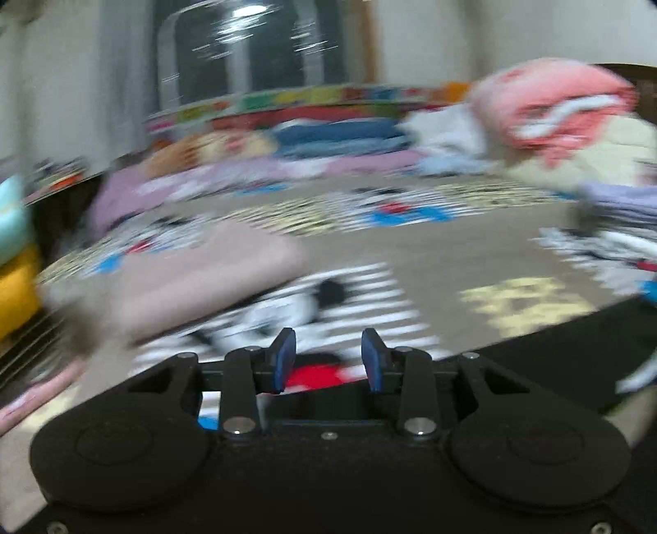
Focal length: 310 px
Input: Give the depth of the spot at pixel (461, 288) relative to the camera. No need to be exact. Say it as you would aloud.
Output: Three hundred forty-six millimetres
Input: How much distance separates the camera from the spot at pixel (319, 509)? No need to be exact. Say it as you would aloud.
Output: Thirty-eight millimetres
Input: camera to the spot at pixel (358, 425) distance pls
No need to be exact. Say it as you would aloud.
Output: Sixty millimetres
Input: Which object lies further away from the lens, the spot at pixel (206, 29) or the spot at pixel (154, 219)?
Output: The spot at pixel (206, 29)
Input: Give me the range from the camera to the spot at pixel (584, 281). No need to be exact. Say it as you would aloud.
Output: Three hundred eighteen millimetres
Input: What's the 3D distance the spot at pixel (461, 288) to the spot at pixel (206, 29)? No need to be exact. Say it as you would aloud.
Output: One thousand seven hundred seven millimetres
